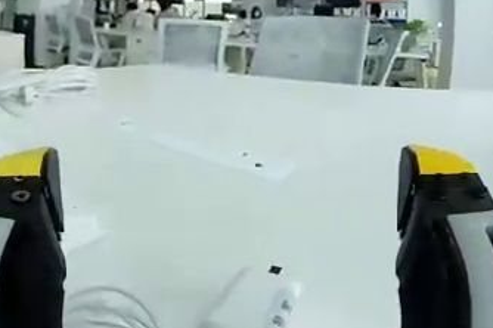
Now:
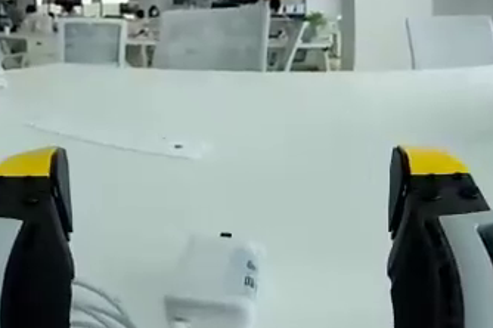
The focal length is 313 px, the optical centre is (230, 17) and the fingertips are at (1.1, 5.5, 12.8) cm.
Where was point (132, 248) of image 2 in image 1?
[188, 265]
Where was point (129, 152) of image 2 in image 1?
[208, 166]
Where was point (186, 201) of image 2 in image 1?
[252, 225]
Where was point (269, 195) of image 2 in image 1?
[333, 228]
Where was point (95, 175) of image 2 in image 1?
[167, 186]
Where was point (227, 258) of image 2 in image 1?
[267, 295]
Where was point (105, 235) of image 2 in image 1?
[169, 248]
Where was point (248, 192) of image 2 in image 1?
[314, 223]
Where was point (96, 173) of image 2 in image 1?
[169, 185]
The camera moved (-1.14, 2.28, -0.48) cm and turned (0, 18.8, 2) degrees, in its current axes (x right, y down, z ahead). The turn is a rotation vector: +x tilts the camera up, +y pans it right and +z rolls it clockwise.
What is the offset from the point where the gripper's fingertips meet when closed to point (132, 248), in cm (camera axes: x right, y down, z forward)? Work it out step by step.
Same point in image 1: (188, 265)
Lens distortion: too large to triangulate
Estimated depth: about 14.4 cm
Right of the camera: about -5.9 cm
Down from the camera: about 14.0 cm
From the fingertips = (right, down, depth) - fingertips = (-5.9, 14.0, 14.4) - (1.1, 5.5, 12.8) = (-7.0, 8.5, 1.6) cm
Between the fingers? no
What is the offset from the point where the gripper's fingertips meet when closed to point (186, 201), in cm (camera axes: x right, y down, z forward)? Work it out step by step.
Same point in image 1: (252, 225)
Lens distortion: too large to triangulate
Estimated depth: about 20.9 cm
Right of the camera: about -3.4 cm
Down from the camera: about 14.1 cm
From the fingertips = (right, down, depth) - fingertips = (-3.4, 14.1, 20.9) - (1.1, 5.5, 12.8) = (-4.5, 8.6, 8.1) cm
Between the fingers? no
